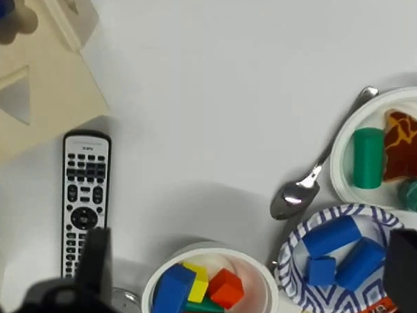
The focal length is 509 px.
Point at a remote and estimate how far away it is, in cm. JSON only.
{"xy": [86, 180], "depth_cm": 54.3}
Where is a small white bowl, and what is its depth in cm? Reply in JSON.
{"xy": [268, 285], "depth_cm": 57.5}
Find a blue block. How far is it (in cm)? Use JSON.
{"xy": [173, 294], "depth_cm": 55.7}
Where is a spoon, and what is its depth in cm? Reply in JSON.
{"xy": [297, 196], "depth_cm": 57.6}
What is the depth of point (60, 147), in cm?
54.9
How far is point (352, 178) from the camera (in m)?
0.568
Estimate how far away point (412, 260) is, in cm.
14.3
